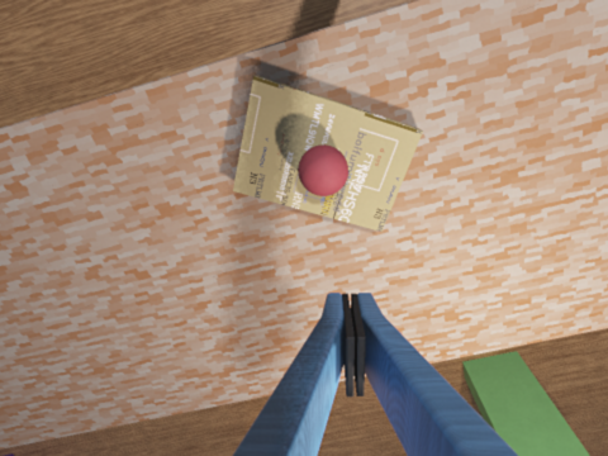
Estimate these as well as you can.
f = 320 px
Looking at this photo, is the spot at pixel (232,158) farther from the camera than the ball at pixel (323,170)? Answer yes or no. Yes.
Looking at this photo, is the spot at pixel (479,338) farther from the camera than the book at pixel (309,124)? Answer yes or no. Yes.
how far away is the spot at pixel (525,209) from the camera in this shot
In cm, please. Maybe 48.4 centimetres.
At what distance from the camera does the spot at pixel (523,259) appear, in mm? 522 millimetres, roughly.
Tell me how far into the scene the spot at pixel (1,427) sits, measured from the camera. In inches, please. The camera is 31.3 inches from the spot at pixel (1,427).
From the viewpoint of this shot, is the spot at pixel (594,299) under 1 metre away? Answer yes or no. Yes.
